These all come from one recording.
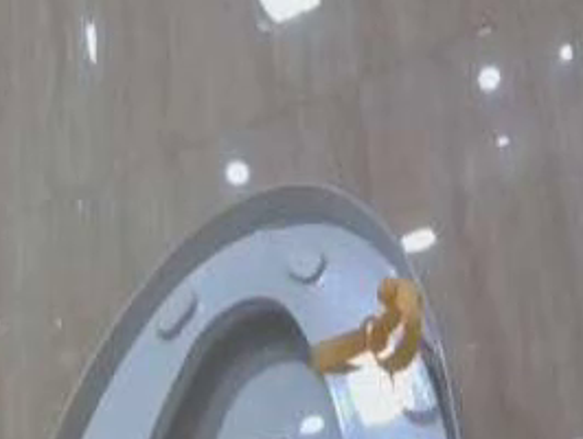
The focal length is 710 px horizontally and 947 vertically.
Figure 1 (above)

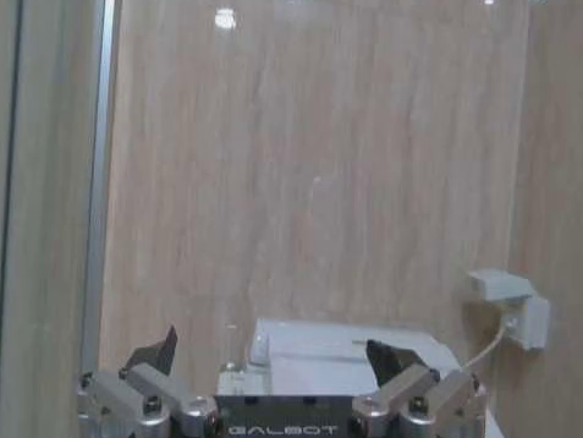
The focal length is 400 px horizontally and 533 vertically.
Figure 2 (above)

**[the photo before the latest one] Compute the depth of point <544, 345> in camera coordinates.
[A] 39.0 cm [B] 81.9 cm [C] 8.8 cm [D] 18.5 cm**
B

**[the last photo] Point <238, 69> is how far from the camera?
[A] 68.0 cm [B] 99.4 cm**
B

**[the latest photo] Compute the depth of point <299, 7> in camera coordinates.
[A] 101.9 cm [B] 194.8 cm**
A

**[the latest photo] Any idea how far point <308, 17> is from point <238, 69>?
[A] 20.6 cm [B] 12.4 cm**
A

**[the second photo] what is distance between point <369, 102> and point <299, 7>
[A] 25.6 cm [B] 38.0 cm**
A

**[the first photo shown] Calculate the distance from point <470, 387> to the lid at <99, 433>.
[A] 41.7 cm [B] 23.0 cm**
A

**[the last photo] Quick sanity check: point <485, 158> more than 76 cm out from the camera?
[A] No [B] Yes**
B

